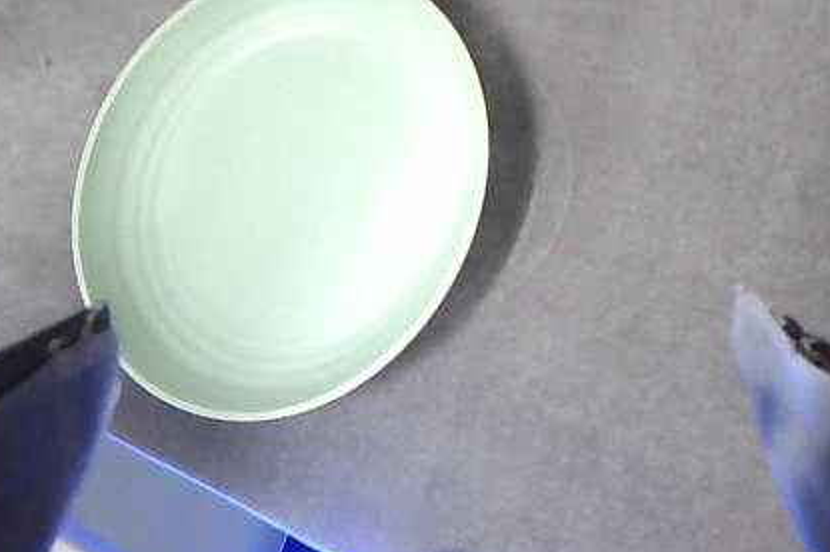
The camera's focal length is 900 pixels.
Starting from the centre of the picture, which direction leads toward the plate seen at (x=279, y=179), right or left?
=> left
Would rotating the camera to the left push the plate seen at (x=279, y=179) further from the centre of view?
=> no
